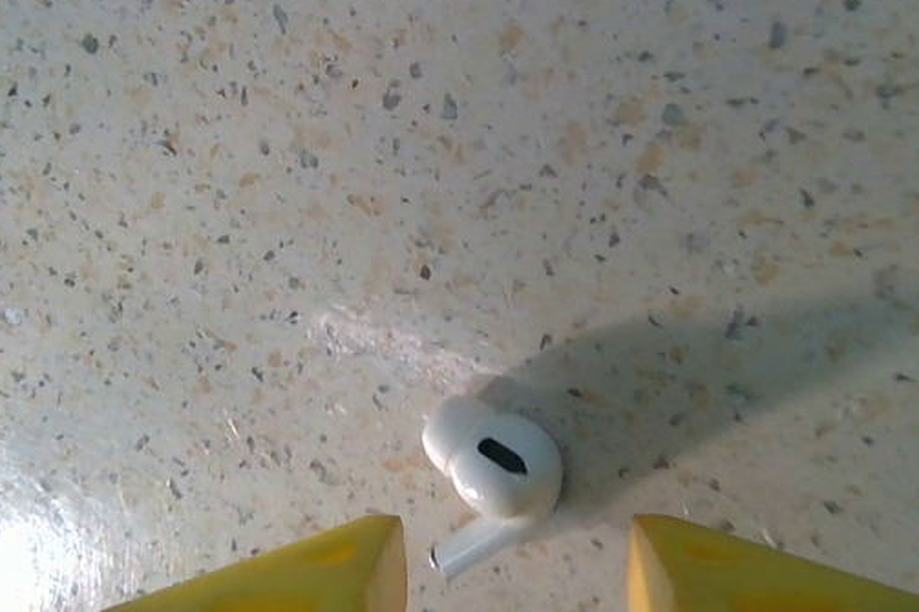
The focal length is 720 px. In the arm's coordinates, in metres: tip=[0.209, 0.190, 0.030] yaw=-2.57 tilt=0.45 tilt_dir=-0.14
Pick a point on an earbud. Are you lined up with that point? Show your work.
Earbud: pixel (499, 461)
Going straight down, the gripper lands at: (546, 505)
Error right in the picture ≈ -0.007 m
Error up in the picture ≈ 0.008 m
Picture right, in the arm's axes = (cos(yaw), sin(yaw)) = (cos(-2.57), sin(-2.57)) = (-0.841, -0.541)
Picture up, in the arm's axes = (-sin(yaw), cos(yaw)) = (0.541, -0.841)
Move = error right × picture right + error up × picture up = -0.007 × (-0.841, -0.541) + 0.008 × (0.541, -0.841) = (0.010, -0.003) m
New position = tip + move = (0.209, 0.190) + (0.010, -0.003) = (0.219, 0.187) m
Distance to move = √(0.010² + (-0.003)²) = 0.010 m
Lined up (within 0.02 m)? 0.010 < 0.02, so yes
